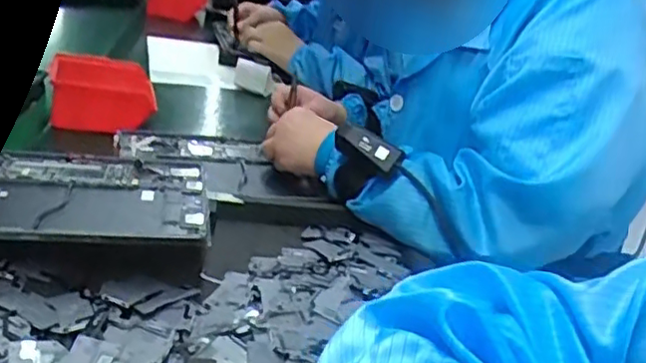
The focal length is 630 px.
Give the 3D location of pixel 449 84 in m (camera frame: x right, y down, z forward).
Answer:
(0.142, -0.110, 0.708)

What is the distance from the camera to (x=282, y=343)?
459 millimetres

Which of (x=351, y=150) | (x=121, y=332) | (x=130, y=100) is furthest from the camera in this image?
(x=130, y=100)

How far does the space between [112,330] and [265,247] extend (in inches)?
7.14

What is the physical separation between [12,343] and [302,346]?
0.20 m

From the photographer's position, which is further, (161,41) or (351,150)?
(161,41)

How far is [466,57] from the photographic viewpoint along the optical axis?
645mm

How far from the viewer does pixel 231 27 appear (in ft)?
3.95

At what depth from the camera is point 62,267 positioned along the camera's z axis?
0.51 meters

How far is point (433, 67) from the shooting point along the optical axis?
2.328ft

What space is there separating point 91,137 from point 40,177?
0.26 metres

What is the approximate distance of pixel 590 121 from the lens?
565 mm

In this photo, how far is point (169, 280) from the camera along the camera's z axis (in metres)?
0.52

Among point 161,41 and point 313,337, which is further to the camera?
point 161,41

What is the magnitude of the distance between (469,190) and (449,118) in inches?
7.83

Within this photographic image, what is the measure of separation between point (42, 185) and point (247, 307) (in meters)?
0.21

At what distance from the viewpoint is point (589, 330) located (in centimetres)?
26.8

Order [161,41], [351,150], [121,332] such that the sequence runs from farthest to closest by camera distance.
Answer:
[161,41]
[351,150]
[121,332]

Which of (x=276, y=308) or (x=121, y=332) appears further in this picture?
(x=276, y=308)

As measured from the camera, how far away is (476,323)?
0.829 ft

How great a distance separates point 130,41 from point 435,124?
1180 mm

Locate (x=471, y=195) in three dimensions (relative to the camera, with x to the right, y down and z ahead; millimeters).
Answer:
(132, 13, 558)

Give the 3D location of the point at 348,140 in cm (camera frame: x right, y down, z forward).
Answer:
(2.5, -4.1, 62.0)
